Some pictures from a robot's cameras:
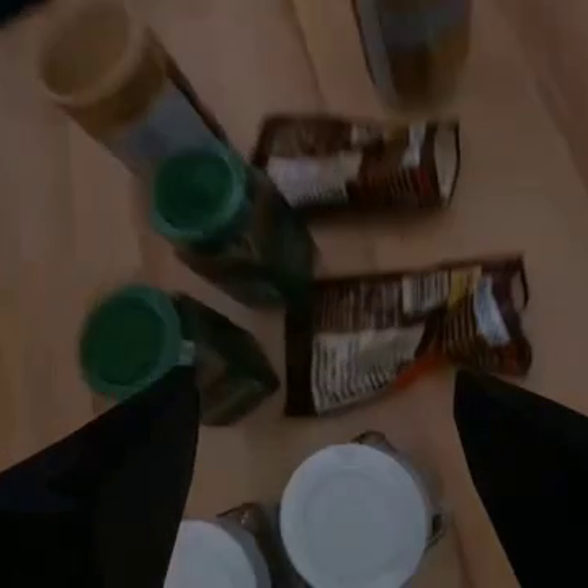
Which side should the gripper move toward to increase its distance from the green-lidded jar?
right
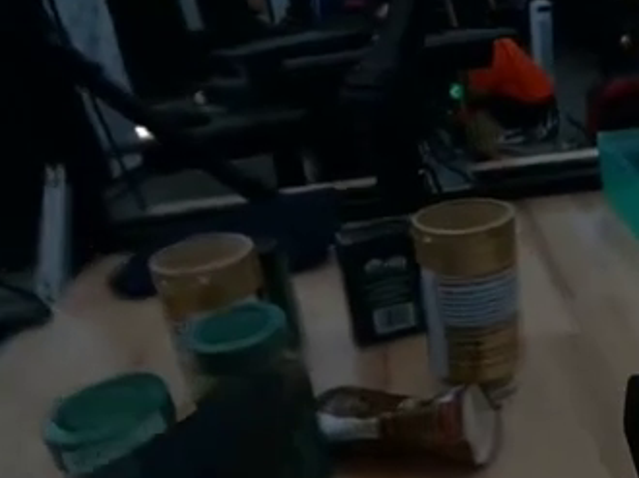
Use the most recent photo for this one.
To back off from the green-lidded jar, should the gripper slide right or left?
right
